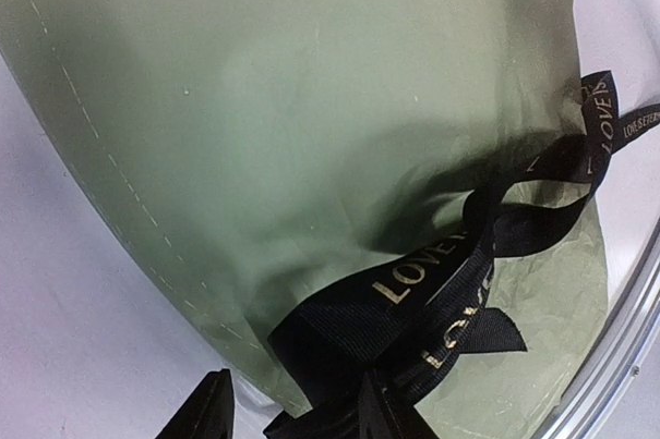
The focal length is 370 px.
fingertip line-up move for the black ribbon located at <402, 318> (cm; use signs: + is right and up) ... 2.7, 1.7
remaining TCP advance to the black ribbon located at <402, 318> (cm) ... 0.9
